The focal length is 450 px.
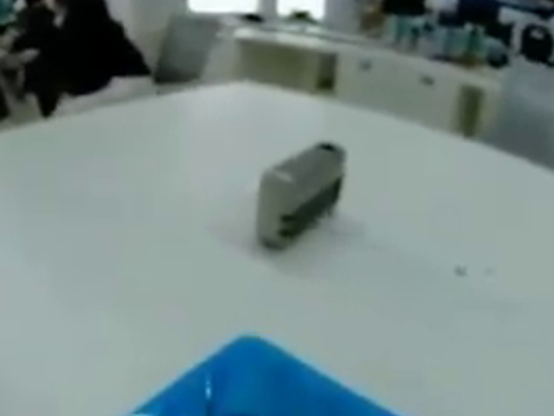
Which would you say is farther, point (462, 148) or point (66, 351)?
point (462, 148)

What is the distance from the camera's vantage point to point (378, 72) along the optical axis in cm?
244.5

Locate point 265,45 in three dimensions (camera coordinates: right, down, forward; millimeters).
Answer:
(-56, -1215, 3183)

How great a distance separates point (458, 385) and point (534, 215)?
38.6 centimetres

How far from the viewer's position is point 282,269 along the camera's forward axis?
0.36 meters

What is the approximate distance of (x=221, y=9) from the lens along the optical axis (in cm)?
502.5

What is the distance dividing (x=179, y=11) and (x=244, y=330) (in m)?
4.11

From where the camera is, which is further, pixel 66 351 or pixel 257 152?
pixel 257 152

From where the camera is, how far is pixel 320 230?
0.43 m

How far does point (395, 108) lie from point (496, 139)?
119.9 cm

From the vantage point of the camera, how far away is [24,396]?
8.06 inches

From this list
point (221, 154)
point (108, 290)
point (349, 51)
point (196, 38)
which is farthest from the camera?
point (349, 51)

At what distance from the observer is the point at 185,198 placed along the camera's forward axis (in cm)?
46.0

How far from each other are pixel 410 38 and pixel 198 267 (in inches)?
193.09

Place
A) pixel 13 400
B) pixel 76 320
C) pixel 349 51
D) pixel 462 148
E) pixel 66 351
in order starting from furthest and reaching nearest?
pixel 349 51, pixel 462 148, pixel 76 320, pixel 66 351, pixel 13 400

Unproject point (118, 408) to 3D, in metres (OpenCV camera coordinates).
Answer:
(-0.083, 0.110, 0.213)

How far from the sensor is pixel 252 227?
42.0 cm

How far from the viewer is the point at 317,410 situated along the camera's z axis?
0.19 metres

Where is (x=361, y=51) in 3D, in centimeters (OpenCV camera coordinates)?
(52.1, -91.2, 248.0)

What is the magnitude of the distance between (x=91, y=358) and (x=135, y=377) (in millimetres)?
32

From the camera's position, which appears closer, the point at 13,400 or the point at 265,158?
the point at 13,400

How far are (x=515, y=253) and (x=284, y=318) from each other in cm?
29.1

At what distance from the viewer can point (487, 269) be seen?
39.9 cm
